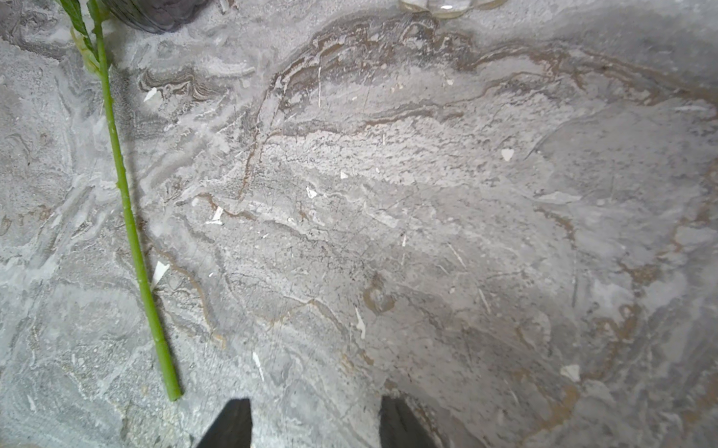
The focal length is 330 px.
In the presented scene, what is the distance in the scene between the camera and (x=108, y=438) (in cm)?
16.4

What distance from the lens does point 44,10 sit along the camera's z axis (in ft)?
1.02

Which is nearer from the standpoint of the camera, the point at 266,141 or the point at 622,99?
the point at 622,99

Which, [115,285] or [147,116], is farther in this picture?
[147,116]

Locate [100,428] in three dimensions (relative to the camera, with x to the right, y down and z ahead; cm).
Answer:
(-14.5, 10.7, 16.6)

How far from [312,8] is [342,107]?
0.08 meters

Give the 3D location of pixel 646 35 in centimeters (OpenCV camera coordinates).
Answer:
(12.5, -7.7, 16.3)

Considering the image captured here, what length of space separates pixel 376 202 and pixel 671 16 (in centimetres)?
14.7

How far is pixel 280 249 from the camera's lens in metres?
0.17

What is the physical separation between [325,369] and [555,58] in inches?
6.85

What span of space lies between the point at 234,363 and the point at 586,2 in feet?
0.78

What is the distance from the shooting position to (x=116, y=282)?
19.1cm

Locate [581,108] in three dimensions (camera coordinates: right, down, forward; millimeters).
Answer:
(97, -48, 160)

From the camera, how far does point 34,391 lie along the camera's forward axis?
7.19 inches

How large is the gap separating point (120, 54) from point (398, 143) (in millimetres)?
252

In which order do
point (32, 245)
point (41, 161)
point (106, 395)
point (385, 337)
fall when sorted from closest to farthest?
point (385, 337)
point (106, 395)
point (32, 245)
point (41, 161)

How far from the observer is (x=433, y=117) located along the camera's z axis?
0.17 meters

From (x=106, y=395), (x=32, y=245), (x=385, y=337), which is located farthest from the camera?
(x=32, y=245)

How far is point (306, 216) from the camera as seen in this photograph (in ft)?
0.57

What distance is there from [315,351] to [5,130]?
357 millimetres

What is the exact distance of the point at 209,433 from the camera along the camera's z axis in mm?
74

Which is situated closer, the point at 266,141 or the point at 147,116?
the point at 266,141

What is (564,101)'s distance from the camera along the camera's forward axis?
16.3 centimetres
